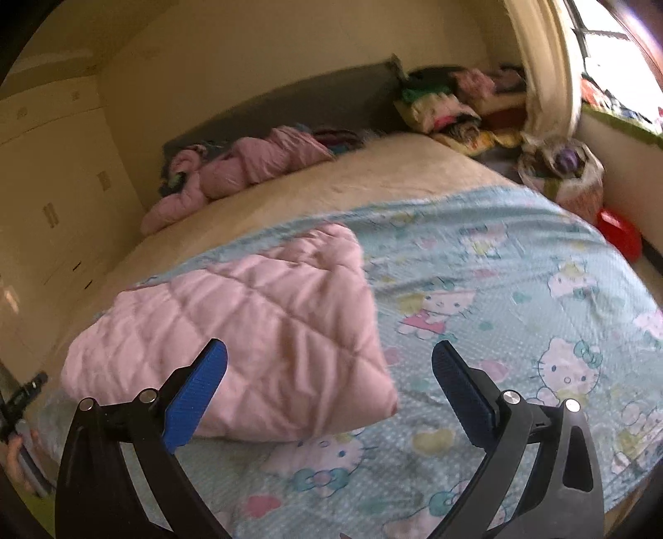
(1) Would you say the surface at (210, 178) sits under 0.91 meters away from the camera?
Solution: no
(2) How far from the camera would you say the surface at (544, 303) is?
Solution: 0.22 meters
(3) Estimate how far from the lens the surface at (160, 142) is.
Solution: 1.85 meters
